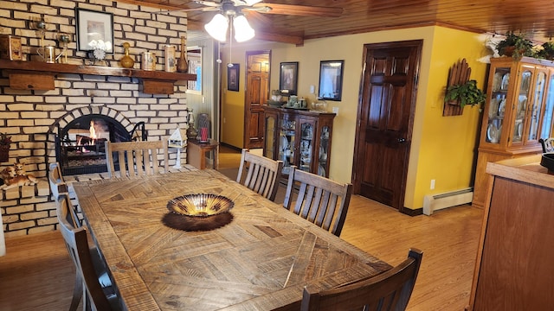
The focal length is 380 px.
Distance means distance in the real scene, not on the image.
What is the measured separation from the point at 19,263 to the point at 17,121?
1334 millimetres

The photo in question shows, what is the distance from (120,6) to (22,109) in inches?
52.9

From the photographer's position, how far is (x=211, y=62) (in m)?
6.66

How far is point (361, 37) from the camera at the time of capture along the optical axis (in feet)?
15.7

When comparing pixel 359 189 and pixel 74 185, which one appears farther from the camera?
pixel 359 189

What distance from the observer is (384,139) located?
15.3 ft

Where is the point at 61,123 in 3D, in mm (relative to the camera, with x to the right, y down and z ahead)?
(-2074, -312, 3648)

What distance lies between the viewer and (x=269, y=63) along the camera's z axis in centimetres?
645

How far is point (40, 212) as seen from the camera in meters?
3.48

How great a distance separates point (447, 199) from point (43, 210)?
14.3 feet

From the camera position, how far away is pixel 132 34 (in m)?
3.88

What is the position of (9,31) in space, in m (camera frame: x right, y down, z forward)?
(-2.33, -1.08, 3.32)

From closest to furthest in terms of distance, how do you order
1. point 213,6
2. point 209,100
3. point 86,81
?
point 213,6, point 86,81, point 209,100

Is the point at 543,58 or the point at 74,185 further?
the point at 543,58

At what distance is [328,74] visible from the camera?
5.28 meters

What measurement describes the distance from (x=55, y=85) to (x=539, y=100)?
5575 mm

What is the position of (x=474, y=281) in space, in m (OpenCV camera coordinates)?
(1.21, 0.77, 2.31)

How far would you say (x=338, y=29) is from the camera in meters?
4.86

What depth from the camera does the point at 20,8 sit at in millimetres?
3322

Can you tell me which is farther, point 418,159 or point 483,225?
point 418,159

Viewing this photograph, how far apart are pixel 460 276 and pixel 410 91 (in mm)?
2137

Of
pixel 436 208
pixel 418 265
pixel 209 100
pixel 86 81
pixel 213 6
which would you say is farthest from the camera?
pixel 209 100

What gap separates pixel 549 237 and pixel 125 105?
12.2 ft
